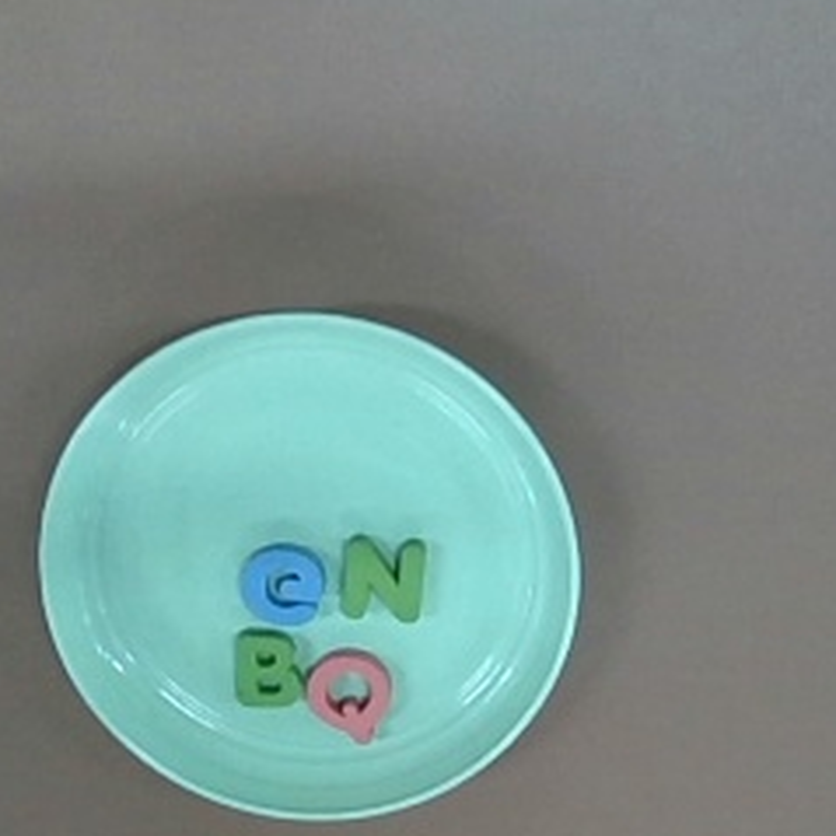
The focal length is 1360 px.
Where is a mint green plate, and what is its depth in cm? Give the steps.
Pixel: (271, 428)
Endpoints: (40, 566), (578, 566)
Span in pixels = 578 - 40 = 538 px
Actual span: about 19.7 cm
Depth = focal length * actual span / span in pixels = 1360 * 19.7 / 538 = 49.8 cm
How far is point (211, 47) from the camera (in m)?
0.463
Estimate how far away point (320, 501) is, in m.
0.511
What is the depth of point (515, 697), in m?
0.514
